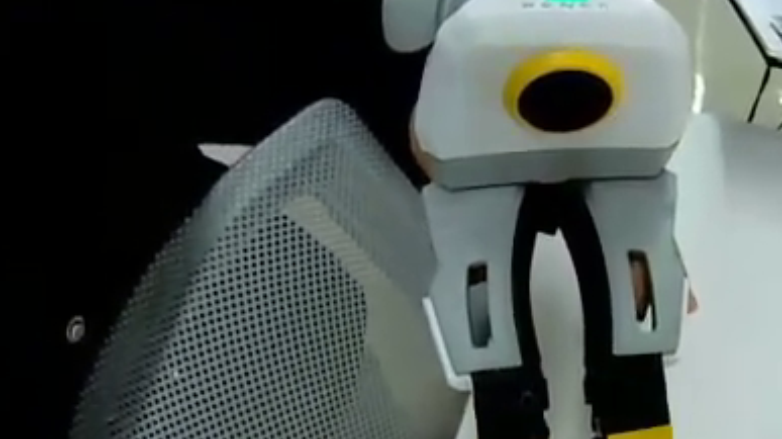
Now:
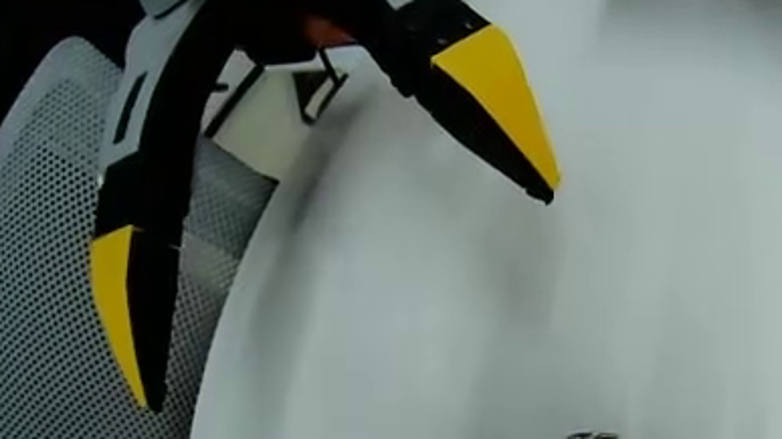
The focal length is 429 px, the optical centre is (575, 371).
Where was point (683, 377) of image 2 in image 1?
out of view
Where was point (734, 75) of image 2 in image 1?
out of view
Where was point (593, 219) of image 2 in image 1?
[751, 343]
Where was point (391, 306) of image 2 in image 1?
hidden
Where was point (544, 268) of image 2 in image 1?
[731, 371]
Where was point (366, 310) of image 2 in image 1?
hidden
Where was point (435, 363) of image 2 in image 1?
[678, 423]
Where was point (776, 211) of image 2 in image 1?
out of view
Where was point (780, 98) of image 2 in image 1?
out of view
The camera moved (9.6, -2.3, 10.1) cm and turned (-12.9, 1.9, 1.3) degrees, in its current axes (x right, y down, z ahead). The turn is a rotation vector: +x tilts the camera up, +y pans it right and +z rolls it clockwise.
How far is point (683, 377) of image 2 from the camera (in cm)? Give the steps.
In image 1: out of view, so can't triangulate
Estimated depth ≈ 13.4 cm
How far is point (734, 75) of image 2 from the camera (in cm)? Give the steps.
In image 1: out of view, so can't triangulate
Estimated depth ≈ 17.2 cm
